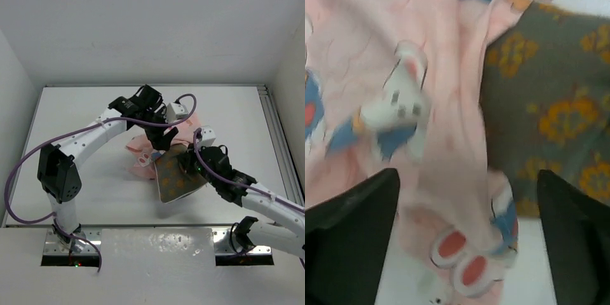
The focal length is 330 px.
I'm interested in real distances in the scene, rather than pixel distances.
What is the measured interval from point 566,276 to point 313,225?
0.241 ft

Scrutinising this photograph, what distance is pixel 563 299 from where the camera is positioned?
10.1 cm

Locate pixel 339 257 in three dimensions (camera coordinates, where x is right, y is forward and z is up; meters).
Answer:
(-0.032, 0.091, -0.029)

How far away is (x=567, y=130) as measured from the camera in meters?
0.139

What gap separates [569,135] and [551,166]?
0.067ft

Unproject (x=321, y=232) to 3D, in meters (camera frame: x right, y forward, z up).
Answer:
(-0.033, 0.082, -0.020)

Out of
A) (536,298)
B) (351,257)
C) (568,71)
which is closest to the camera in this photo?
(351,257)

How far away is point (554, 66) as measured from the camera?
13.5cm

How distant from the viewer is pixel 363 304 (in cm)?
11.0

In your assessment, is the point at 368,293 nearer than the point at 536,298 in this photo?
Yes

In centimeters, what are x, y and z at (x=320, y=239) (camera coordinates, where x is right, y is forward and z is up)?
(-3.3, 8.1, -2.1)

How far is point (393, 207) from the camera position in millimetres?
144

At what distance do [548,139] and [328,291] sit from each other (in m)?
0.103

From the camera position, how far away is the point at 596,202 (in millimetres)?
98

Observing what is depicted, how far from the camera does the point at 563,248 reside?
3.94 inches

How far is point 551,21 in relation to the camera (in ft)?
0.465

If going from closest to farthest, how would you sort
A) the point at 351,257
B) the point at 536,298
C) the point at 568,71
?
the point at 351,257 < the point at 568,71 < the point at 536,298

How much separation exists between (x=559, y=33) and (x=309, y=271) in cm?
12.6

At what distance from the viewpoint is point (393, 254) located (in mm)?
347

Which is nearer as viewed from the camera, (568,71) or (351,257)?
(351,257)

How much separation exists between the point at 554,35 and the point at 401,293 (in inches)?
12.36
